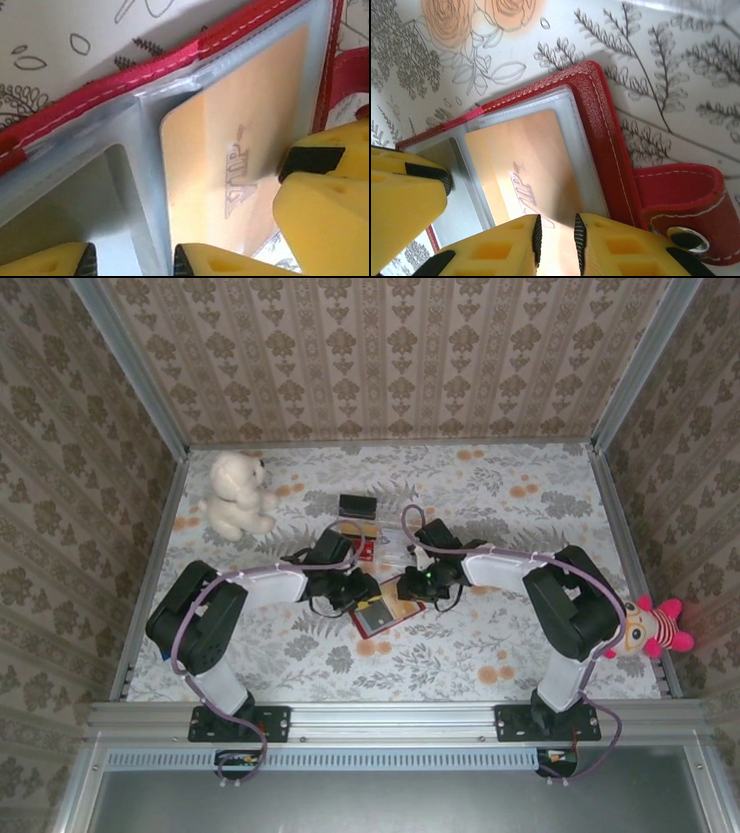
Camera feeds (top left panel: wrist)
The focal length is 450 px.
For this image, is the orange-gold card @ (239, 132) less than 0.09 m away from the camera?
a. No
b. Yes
a
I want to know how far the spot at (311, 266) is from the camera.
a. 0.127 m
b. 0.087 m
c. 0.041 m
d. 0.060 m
a
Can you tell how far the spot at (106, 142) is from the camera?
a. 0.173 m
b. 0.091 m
b
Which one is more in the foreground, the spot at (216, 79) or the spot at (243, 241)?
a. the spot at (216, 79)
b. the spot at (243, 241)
a
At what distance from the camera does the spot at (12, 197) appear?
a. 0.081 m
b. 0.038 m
a
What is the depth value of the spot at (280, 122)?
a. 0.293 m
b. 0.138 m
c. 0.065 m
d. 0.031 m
b
